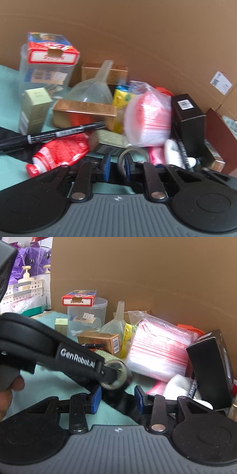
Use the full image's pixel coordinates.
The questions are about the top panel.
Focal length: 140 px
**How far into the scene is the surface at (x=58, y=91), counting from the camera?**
193 millimeters.

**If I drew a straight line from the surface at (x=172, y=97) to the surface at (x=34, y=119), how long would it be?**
263 millimeters.

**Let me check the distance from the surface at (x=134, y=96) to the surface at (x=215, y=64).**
231 millimeters.

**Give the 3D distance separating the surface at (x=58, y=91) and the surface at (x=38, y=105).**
90 millimeters.

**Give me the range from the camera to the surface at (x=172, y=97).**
278 millimeters.

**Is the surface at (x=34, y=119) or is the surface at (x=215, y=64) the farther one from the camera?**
The surface at (x=215, y=64).

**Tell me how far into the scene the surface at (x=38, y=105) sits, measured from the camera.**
110 millimeters.

